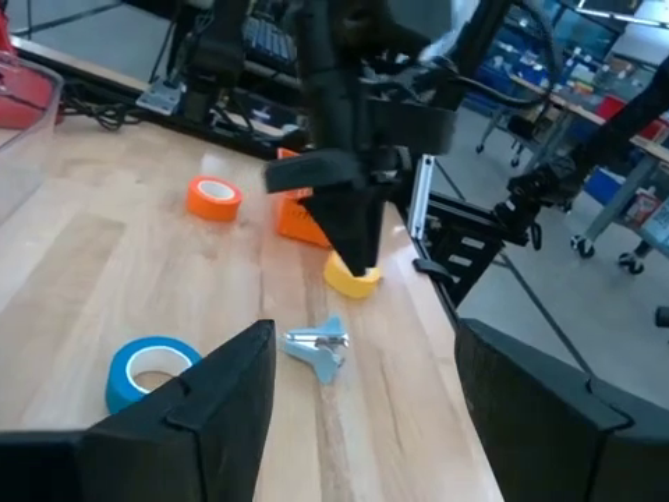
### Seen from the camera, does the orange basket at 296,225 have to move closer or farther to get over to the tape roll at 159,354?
closer

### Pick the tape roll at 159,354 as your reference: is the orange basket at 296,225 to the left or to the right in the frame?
right

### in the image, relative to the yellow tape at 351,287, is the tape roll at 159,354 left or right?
left

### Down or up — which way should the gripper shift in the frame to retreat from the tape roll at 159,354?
up

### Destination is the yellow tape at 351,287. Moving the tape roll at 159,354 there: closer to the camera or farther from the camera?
farther

